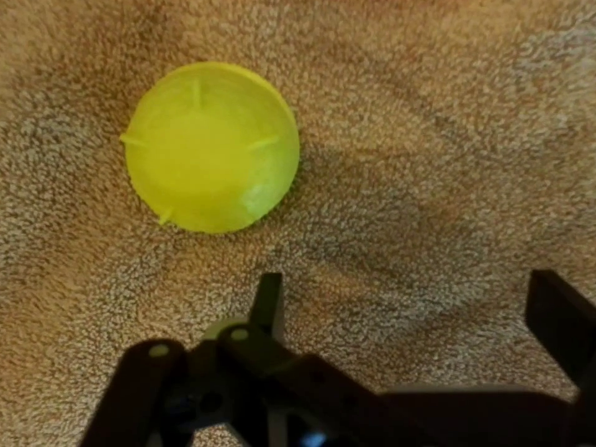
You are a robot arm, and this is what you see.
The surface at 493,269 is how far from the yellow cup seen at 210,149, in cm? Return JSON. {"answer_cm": 12.2}
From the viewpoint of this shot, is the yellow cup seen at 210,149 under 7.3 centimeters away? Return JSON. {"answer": false}
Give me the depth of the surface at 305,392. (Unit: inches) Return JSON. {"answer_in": 3.4}
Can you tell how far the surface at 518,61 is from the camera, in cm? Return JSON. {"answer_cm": 16.0}
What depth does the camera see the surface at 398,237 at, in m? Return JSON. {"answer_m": 0.181}
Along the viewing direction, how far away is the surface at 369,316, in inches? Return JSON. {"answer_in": 7.5}
